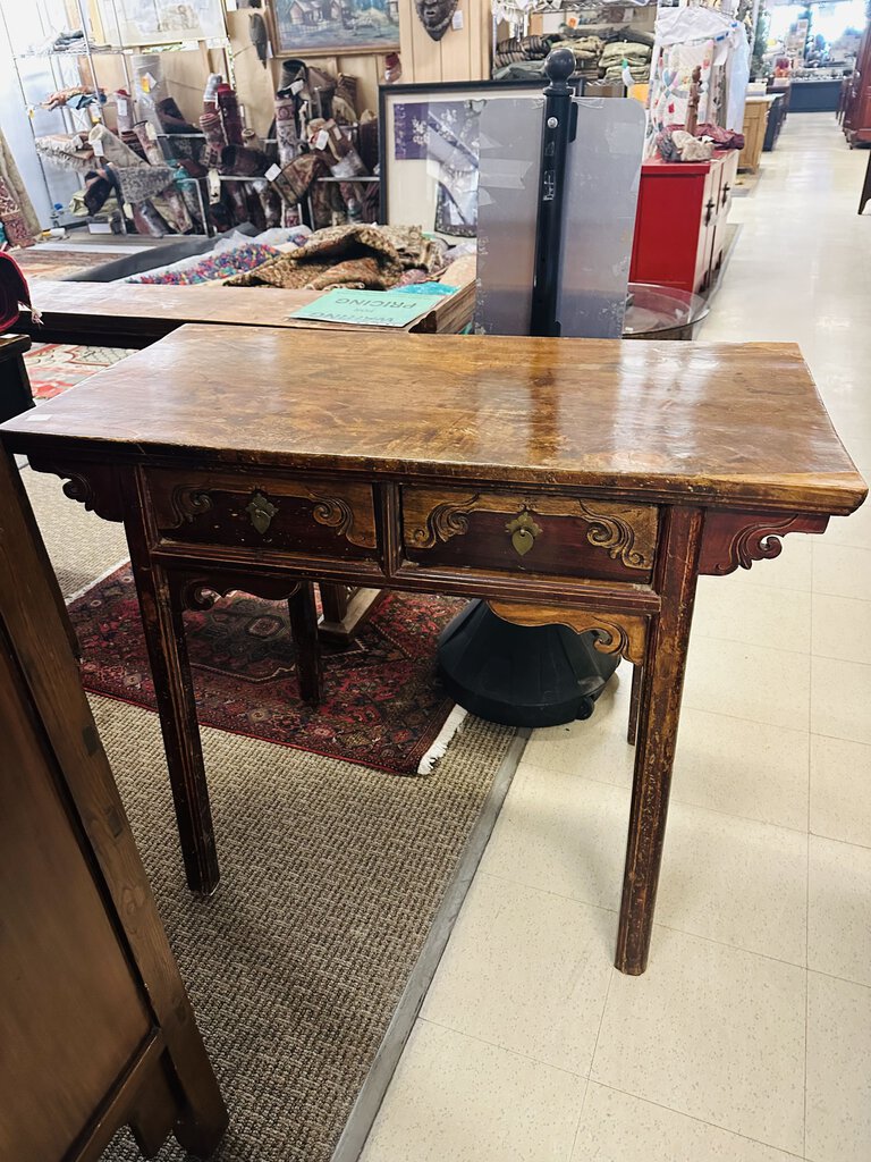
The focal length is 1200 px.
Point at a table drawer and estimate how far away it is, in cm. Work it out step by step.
Pixel: (530, 533)
Edge pixels: (402, 522), (656, 545)
Size in pixels = √((656 − 402)² + (545 − 522)²) = 255 px
True size ≈ 41.6 cm
Distance from the camera = focal length × true size / size in pixels = 1200 × 41.6 / 255 = 195.8 cm
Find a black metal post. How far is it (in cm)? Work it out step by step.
Pixel: (552, 191)
Edge pixels: (541, 333), (563, 49)
Size in pixels = √((563 − 541)² + (333 − 49)²) = 285 px
True size ≈ 59.8 cm
Distance from the camera = focal length × true size / size in pixels = 1200 × 59.8 / 285 = 251.8 cm
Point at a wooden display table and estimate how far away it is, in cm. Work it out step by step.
Pixel: (195, 304)
Edge pixels: (20, 316), (474, 308)
Size in pixels = √((474 − 20)² + (316 − 308)²) = 454 px
True size ≈ 119.1 cm
Distance from the camera = focal length × true size / size in pixels = 1200 × 119.1 / 454 = 314.8 cm
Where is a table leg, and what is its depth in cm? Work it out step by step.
Pixel: (657, 731)
Edge pixels: (632, 975), (684, 512)
Size in pixels = √((684 − 632)² + (975 − 512)²) = 466 px
True size ≈ 79.9 cm
Distance from the camera = focal length × true size / size in pixels = 1200 × 79.9 / 466 = 205.8 cm
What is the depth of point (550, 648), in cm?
287.2
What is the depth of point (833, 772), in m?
2.716
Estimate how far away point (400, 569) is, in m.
2.038
